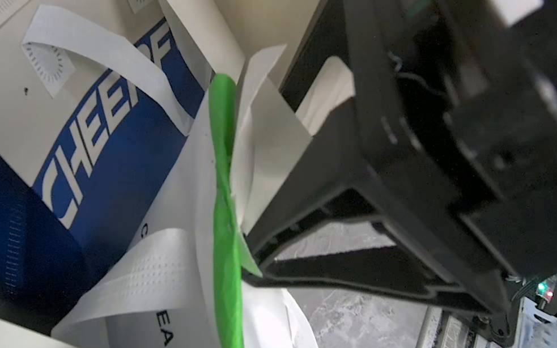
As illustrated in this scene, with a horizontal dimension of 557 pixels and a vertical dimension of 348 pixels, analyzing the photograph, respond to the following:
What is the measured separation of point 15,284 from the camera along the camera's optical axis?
0.770ft

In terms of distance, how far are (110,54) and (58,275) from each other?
128 mm

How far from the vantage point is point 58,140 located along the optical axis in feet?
0.591

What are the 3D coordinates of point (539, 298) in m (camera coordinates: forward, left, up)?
(0.449, -0.286, -0.130)

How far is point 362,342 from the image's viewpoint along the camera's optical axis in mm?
365

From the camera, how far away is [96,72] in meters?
0.203

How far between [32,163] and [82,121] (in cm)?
4.1

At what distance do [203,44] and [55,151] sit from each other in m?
0.110

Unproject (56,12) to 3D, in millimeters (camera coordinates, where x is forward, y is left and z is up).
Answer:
(181, 111, 75)

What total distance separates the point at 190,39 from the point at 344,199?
20.6cm

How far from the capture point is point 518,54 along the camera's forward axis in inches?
2.80

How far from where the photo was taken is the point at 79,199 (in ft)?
0.630

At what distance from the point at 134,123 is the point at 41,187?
79 mm

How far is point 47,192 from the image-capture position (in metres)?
0.170

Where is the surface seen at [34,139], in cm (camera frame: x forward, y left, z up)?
(16.5, 11.2, 1.5)

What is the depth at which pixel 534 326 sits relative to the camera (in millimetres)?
425

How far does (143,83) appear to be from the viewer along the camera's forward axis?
0.721ft
